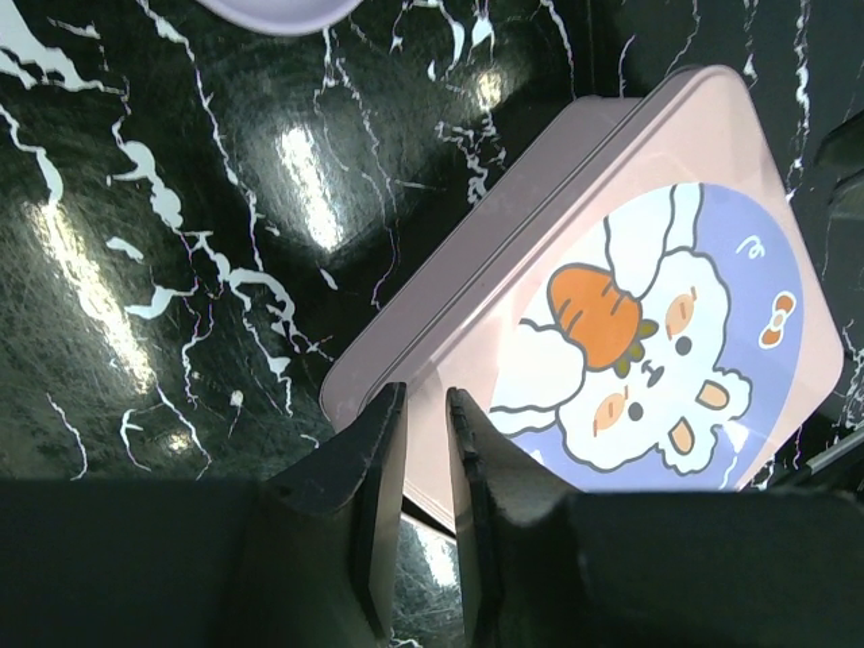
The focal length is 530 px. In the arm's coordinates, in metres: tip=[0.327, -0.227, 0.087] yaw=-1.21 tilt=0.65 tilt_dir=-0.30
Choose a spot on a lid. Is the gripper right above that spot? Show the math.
Lid: pixel (625, 303)
Spot straight below the gripper: (400, 368)
Gap right in the image ≈ 0.082 m
Gap up in the image ≈ 0.014 m
Image right, in the arm's axes = (cos(yaw), sin(yaw)) = (cos(-1.21), sin(-1.21)) = (0.353, -0.936)
Image up, in the arm's axes = (-sin(yaw), cos(yaw)) = (0.936, 0.353)
Move = gap right × image right + gap up × image up = 0.082 × (0.353, -0.936) + 0.014 × (0.936, 0.353) = (0.042, -0.072) m
Target = tip + move = (0.327, -0.227) + (0.042, -0.072) = (0.369, -0.299) m
Length of the move = √(0.042² + (-0.072)²) = 0.083 m
Lined up (within 0.02 m)? 0.083 ≥ 0.02, so no
